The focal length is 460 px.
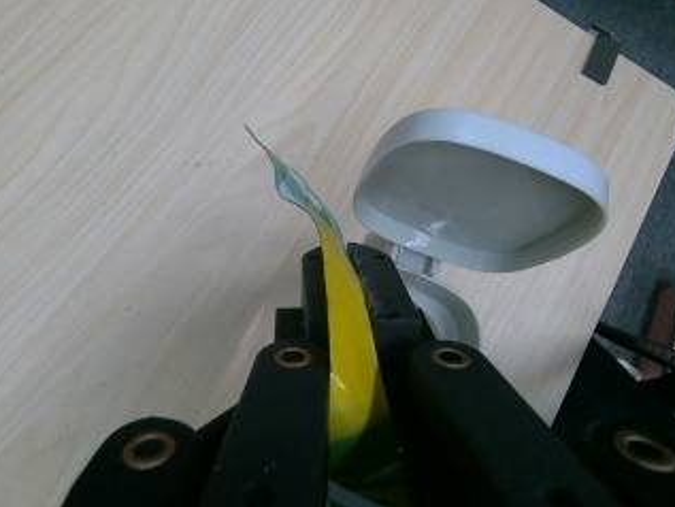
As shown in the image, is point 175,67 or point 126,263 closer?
point 126,263

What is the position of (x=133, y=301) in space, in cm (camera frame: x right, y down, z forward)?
(-12.2, 2.8, 26.5)

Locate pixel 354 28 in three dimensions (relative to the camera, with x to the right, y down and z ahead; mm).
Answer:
(12, -169, 347)

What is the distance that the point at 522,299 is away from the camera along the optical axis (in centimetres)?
31.9

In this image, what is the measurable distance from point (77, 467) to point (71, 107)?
22.0 cm

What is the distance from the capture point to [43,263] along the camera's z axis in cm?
26.0

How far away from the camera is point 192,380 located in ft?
0.857

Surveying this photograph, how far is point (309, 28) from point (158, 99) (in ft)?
0.406

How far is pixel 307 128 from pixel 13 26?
21.2 cm

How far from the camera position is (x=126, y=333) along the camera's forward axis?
260 mm

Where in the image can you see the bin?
(478, 190)

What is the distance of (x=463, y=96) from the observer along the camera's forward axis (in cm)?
35.1

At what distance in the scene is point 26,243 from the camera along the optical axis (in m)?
0.260

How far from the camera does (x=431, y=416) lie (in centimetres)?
6.6

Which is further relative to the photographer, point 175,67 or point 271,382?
point 175,67

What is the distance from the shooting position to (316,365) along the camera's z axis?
7.1 centimetres

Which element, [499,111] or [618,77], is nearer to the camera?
[499,111]

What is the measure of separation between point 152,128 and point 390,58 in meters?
0.181
